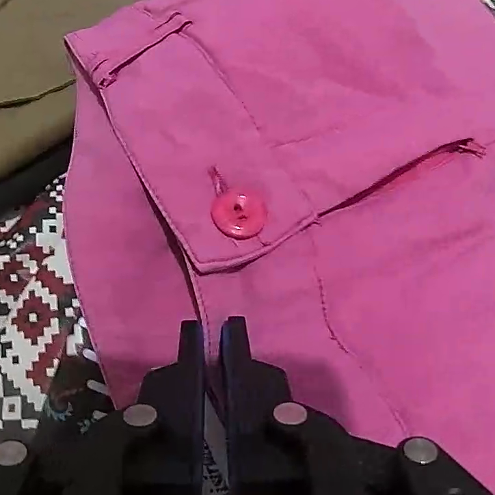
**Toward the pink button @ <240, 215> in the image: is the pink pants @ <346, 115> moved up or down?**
Down.

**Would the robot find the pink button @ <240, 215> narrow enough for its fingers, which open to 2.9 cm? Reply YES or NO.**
YES.

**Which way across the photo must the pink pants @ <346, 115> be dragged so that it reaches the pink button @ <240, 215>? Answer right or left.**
Left.

